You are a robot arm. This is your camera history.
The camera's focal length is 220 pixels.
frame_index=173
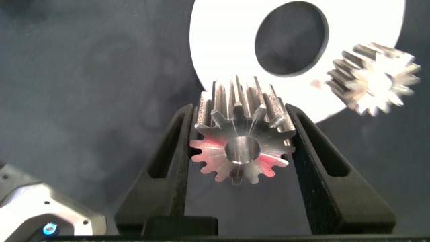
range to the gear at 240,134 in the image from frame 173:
9.5 centimeters
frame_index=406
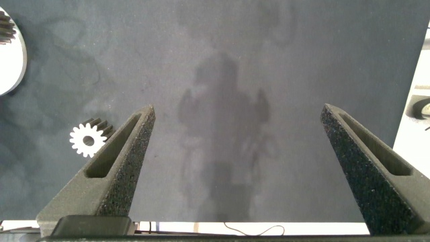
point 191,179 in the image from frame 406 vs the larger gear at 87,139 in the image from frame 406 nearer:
the larger gear at 87,139 in the image from frame 406
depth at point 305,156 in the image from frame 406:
34.8 centimeters
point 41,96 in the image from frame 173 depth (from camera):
18.1 centimeters
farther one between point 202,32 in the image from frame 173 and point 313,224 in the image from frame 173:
point 202,32 in the image from frame 173
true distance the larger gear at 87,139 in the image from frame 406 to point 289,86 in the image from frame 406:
29.6 centimeters
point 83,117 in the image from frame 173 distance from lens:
19.1 centimeters
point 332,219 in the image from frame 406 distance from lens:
38.2 centimeters
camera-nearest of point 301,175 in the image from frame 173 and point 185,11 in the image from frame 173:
point 301,175 in the image from frame 173
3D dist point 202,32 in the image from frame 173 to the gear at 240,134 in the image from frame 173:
8.7 centimeters
